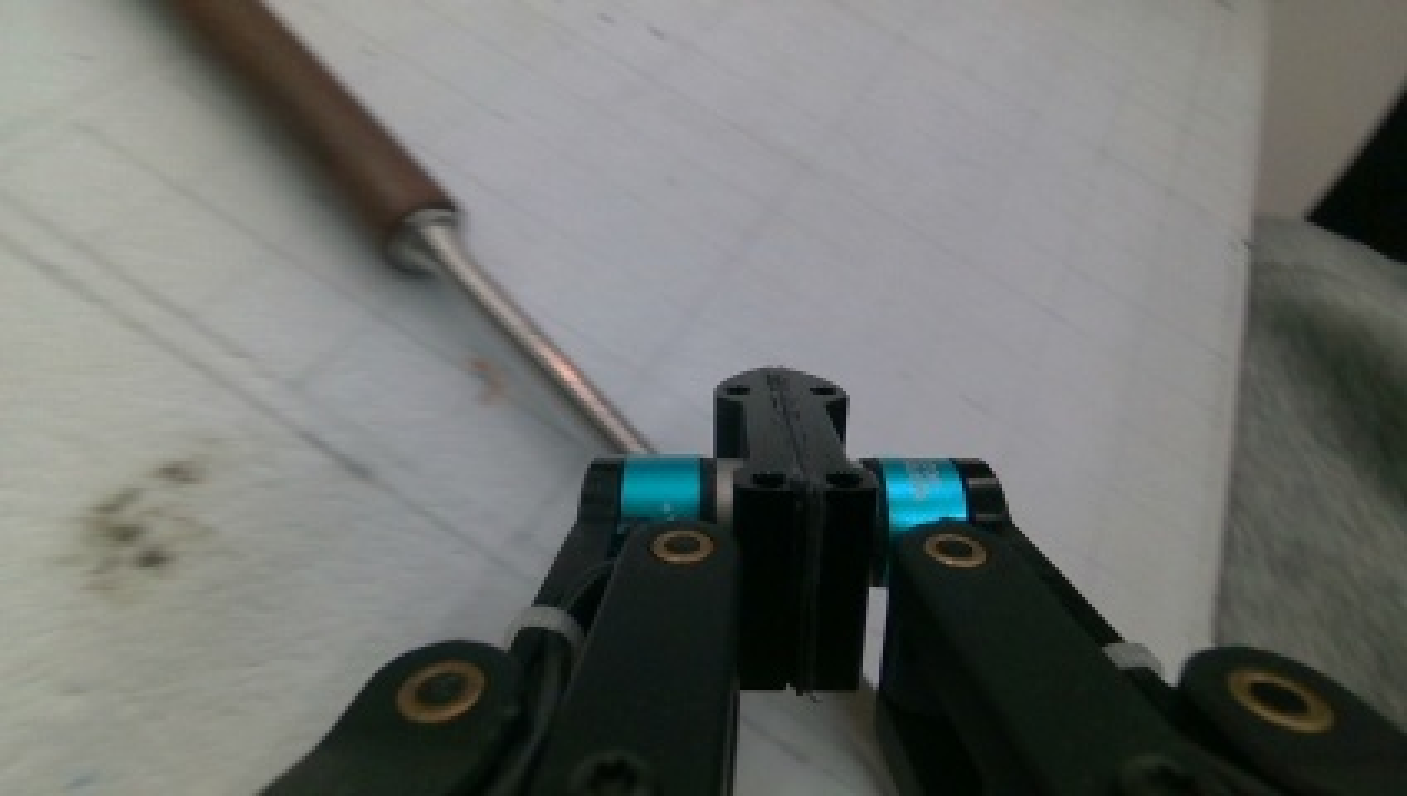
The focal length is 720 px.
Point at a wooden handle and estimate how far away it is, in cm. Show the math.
Pixel: (389, 187)
Opposite edges: (286, 125), (336, 81)
Span in pixels = √((336 - 286)² + (125 - 81)²) = 67 px
Actual span ≈ 1.3 cm
Depth = focal length × actual span / span in pixels = 720 × 1.3 / 67 = 14.0 cm
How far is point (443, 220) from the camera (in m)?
0.141
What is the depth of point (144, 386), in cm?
11.7
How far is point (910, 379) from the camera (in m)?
0.158
